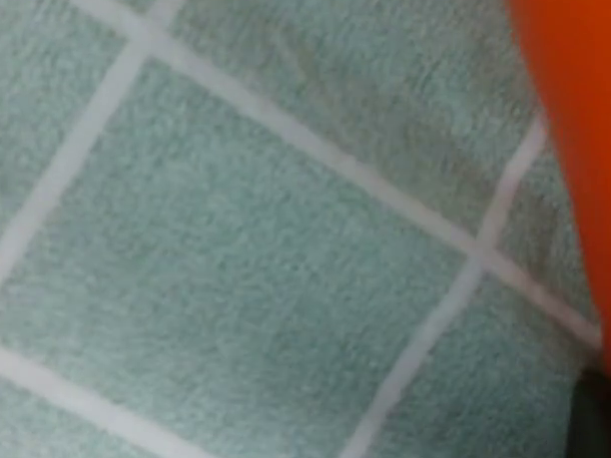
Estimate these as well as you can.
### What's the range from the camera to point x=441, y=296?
5.0 inches from the camera.

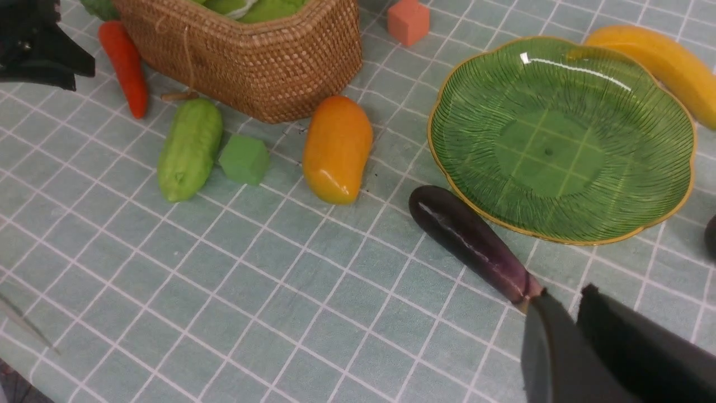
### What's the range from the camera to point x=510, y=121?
21.9 inches from the camera.

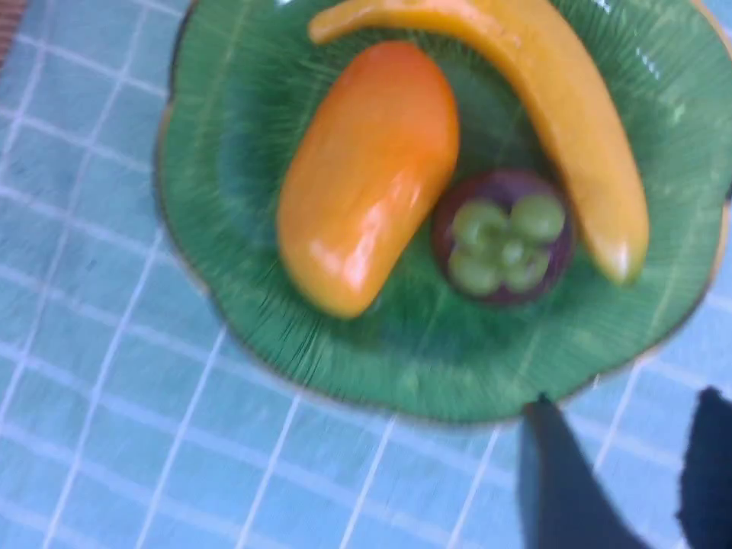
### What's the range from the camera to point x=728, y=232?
13.0 inches from the camera.

